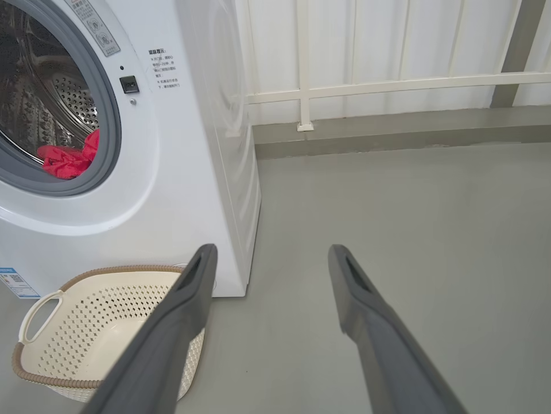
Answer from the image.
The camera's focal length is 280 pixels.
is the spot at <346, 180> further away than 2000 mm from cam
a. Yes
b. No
b
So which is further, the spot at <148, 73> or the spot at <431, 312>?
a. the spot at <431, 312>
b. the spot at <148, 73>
a
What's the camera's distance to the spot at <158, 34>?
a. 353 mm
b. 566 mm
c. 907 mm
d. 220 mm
a
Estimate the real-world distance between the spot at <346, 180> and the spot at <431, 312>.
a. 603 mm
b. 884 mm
a
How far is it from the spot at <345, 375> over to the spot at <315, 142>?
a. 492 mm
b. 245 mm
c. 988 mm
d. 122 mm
c
